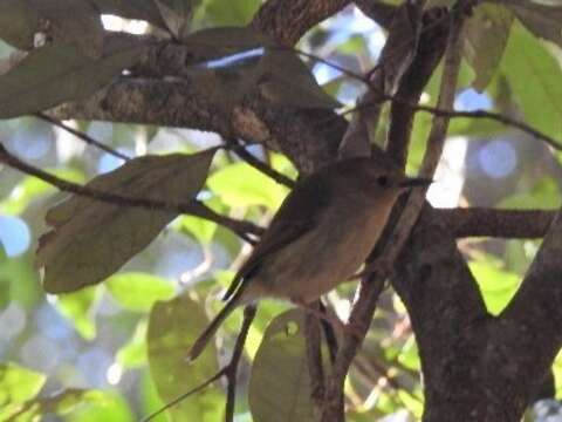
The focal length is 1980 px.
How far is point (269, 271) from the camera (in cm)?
82.2
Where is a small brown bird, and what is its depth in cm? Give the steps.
Pixel: (317, 237)
Endpoints: (189, 352), (395, 167)
Size in the image = √((395 − 189)² + (352 − 167)²) = 277 px
True size ≈ 11.5 cm
Distance = focal length × true size / size in the image = 1980 × 11.5 / 277 = 82.2 cm
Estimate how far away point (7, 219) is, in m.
1.008
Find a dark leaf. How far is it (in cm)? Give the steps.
Pixel: (112, 224)
Endpoints: (45, 276), (213, 151)
Size in the image = √((213 − 45)² + (276 − 151)²) = 209 px
True size ≈ 7.9 cm
Distance = focal length × true size / size in the image = 1980 × 7.9 / 209 = 74.8 cm
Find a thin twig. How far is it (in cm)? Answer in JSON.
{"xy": [440, 110], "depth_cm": 72.2}
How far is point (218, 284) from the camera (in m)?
0.905
